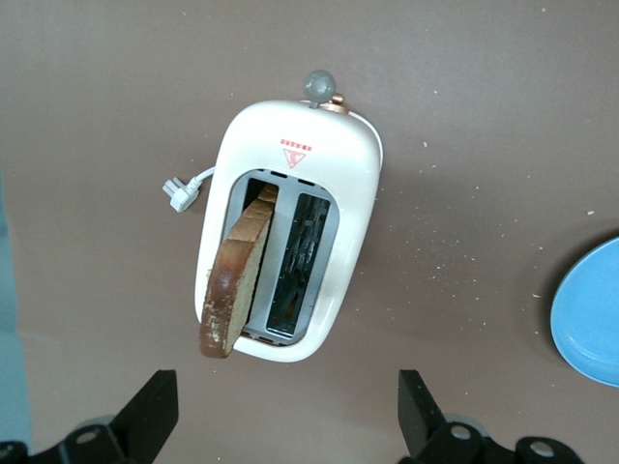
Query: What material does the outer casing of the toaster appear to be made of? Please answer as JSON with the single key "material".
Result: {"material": "plastic"}
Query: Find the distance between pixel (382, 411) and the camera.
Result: Pixel (382, 411) lies at roughly 53.4cm from the camera.
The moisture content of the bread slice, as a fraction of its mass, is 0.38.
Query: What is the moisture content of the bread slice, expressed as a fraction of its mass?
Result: The moisture content of the bread slice is 0.38 of its mass.
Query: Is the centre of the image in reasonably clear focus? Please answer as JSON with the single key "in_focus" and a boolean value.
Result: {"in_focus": true}
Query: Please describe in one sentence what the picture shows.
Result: The picture shows a kitchen appliance with a slice of bread resting askew in one of its two slots, seen from above on a brownish-grey surface, with a round blue object at the right and dark gripper fingers at the bottom.
